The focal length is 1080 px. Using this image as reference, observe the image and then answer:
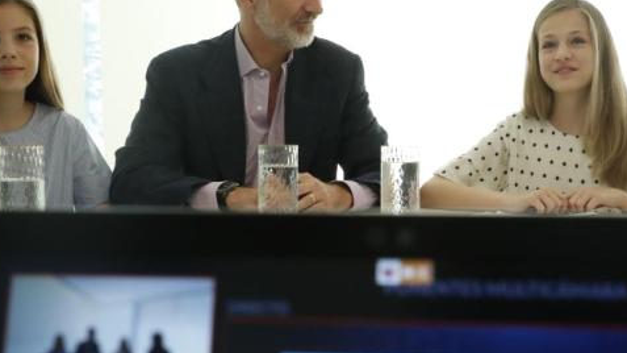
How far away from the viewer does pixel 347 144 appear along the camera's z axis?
115 inches

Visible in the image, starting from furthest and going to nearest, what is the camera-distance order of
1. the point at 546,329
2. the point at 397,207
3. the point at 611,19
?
the point at 611,19 → the point at 397,207 → the point at 546,329

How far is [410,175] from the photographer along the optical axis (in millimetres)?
1988

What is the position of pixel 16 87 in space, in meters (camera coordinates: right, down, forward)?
(-0.68, -0.20, 2.61)

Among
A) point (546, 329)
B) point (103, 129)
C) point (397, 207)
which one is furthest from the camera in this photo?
point (103, 129)

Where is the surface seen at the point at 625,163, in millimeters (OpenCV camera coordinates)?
(797, -33, 2722)

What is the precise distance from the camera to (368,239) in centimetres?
45

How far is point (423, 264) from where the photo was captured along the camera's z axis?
0.45 metres

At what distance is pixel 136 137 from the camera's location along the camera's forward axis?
2753mm

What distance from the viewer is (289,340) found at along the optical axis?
45 centimetres

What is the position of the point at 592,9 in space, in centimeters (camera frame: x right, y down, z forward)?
(75, -45, 287)

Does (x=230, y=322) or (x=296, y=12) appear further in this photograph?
(x=296, y=12)

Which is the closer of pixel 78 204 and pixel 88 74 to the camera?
pixel 78 204

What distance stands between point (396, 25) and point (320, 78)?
279 centimetres

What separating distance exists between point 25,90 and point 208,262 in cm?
237

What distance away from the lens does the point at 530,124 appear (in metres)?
2.95

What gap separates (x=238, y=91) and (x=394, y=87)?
287 centimetres

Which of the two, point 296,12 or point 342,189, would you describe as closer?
point 342,189

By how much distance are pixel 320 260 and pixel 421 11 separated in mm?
5210

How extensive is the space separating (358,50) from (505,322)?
5344 mm

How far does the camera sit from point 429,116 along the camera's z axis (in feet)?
18.2

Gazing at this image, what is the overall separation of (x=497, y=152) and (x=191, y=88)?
83 cm

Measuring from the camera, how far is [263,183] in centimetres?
195
